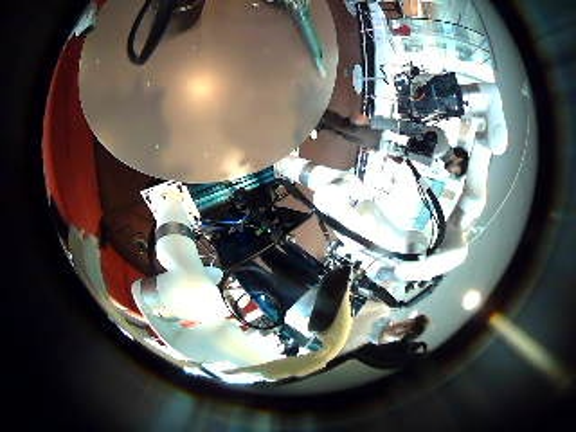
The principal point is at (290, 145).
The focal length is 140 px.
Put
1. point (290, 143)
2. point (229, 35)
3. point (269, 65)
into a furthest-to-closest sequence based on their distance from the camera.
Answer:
1. point (290, 143)
2. point (269, 65)
3. point (229, 35)

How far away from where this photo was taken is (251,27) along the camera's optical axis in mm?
265

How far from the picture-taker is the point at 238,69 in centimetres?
28.4

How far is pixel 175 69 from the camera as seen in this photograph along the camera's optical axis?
0.19 meters

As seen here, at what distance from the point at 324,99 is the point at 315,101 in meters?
0.06

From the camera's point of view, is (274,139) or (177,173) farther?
(274,139)

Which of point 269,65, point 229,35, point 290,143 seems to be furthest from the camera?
point 290,143

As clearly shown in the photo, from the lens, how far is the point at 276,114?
39.3cm

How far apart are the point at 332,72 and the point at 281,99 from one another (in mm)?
295

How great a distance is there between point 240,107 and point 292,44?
0.26m

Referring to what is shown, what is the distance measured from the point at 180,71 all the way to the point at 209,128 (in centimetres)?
14.1

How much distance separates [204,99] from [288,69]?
25.6cm

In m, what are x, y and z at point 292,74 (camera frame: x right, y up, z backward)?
(0.007, 0.222, -0.392)

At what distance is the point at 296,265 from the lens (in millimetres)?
577

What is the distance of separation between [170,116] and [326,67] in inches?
21.23

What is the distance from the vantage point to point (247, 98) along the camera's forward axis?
321 mm

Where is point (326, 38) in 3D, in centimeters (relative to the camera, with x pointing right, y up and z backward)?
(14.6, 43.3, -44.5)

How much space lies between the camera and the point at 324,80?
49.9 centimetres

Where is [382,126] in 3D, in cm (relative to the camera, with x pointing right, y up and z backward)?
(23.7, 5.0, -30.7)

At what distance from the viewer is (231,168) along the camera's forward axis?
0.34 m

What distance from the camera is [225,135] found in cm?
31.0

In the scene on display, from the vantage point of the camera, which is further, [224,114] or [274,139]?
[274,139]

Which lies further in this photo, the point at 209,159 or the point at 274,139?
the point at 274,139
